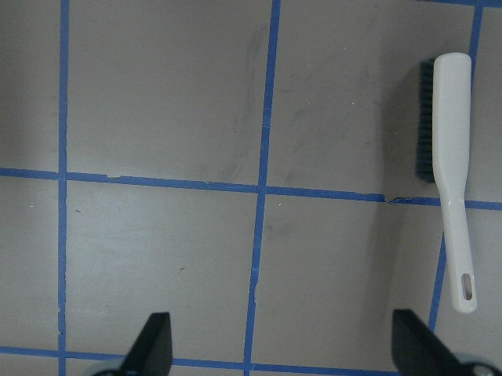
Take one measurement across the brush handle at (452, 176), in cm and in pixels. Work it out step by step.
Physical span ≈ 27.4 cm
Opposite edges: (450, 53), (456, 309)
Span in pixels = √((456 - 450)² + (309 - 53)²) = 256 px
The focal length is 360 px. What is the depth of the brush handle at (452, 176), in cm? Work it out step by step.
Depth = focal length × physical span / span in pixels = 360 × 27.4 / 256 = 38.5 cm
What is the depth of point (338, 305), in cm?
47.1
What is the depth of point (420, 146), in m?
0.443
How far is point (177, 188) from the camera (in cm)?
44.7
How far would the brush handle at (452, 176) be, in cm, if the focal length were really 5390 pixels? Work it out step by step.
Depth = focal length × physical span / span in pixels = 5390 × 27.4 / 256 = 576.9 cm
